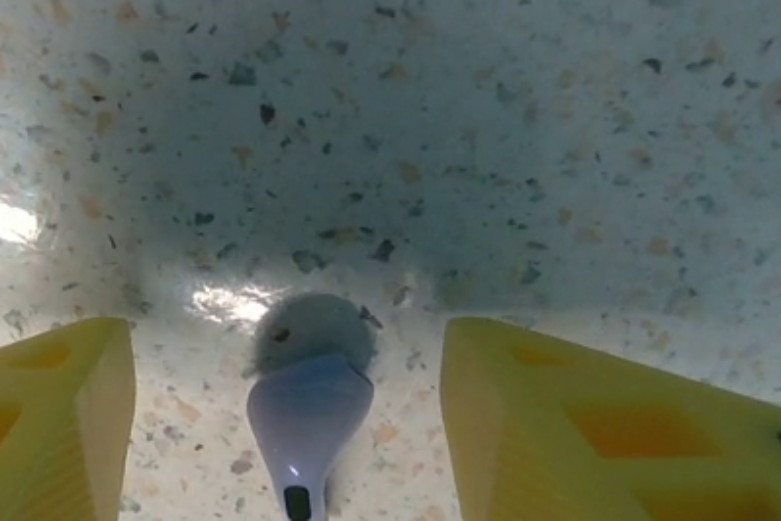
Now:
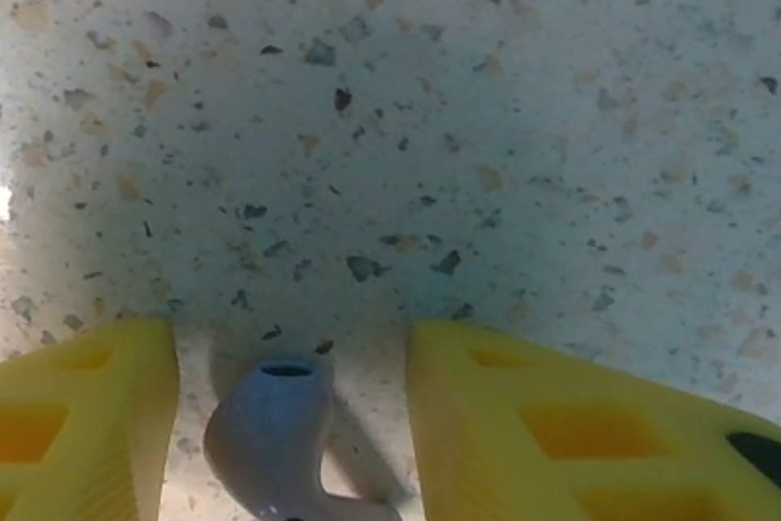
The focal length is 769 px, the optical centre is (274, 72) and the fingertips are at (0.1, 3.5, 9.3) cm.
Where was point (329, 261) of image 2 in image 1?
[276, 258]
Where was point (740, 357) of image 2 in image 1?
[668, 317]
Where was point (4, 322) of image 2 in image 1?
[0, 333]
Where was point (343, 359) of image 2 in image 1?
[300, 345]
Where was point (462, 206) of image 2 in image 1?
[388, 199]
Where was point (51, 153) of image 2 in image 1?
[22, 182]
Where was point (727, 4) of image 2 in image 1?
out of view
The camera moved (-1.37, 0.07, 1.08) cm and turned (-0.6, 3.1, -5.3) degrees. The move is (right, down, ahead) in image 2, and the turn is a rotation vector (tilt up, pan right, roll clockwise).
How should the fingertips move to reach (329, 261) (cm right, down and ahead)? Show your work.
In image 1: (276, 258)
Lens distortion: small
Corrected for the turn = (276, 258) rotated by (0.6, -3.1, 5.3) degrees = (218, 247)
Shift in x = 218 - 329 = -111 px
Pixels from centre = 218 - 274 = -56 px
Depth = (focal length × move right - pixels from centre × move ahead) / shift = (769 × (-1.37) - (-56) × 1.08) / (-111) = (-1053.53 - (-60.48)) / (-111) = -993.05 / (-111) = 8.9 cm
Right of the camera = (x - centre x) × depth / focal length = (329 - 274) × 8.9 / 769 = 0.6 cm
Down from the camera = (y - centre y) × depth / focal length = (261 - 72) × 8.9 / 769 = 2.2 cm
From the fingertips = (right, down, depth) - fingertips = (0.6, 2.2, 8.9) - (0.1, 3.5, 9.3) = (0.5, -1.3, -0.4) cm
Would closing now pinch that exact spot? maybe
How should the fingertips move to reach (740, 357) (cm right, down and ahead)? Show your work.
In image 1: (668, 317)
Lens distortion: small
Corrected for the turn = (668, 317) rotated by (0.6, -3.1, 5.3) degrees = (593, 335)
Shift in x = 593 - 740 = -147 px
Pixels from centre = 593 - 274 = 319 px
Depth = (focal length × move right - pixels from centre × move ahead) / shift = (769 × (-1.37) - 319 × 1.08) / (-147) = (-1053.53 - 344.52) / (-147) = -1398.05 / (-147) = 9.5 cm
Right of the camera = (x - centre x) × depth / focal length = (740 - 274) × 9.5 / 769 = 5.8 cm
Down from the camera = (y - centre y) × depth / focal length = (357 - 72) × 9.5 / 769 = 3.5 cm
From the fingertips = (right, down, depth) - fingertips = (5.8, 3.5, 9.5) - (0.1, 3.5, 9.3) = (5.7, 0.0, 0.2) cm
Would closing now pinch that exact spot? no
